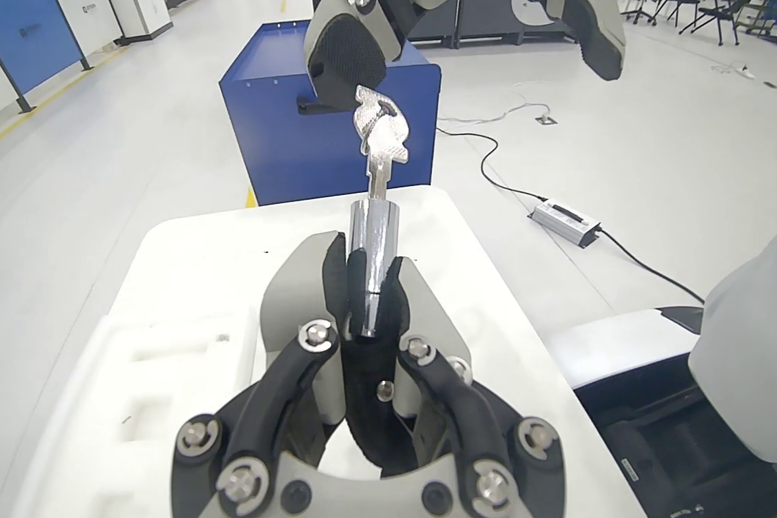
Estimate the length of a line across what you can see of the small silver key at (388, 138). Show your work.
Real span ~ 2.0 cm
Edges: (361, 144), (408, 134)
Span in the image = sqrt((408 - 361)**2 + (144 - 134)**2) = 48 px
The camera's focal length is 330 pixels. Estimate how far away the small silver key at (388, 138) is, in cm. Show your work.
Distance from the camera = focal length * real span / span in the image = 330 * 2.0 / 48 = 13.8 cm
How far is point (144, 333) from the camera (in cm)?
42.3
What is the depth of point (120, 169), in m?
2.036
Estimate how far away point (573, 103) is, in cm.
252.6
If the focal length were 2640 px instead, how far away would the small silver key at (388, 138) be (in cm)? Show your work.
Distance from the camera = focal length * real span / span in the image = 2640 * 2.0 / 48 = 110.0 cm
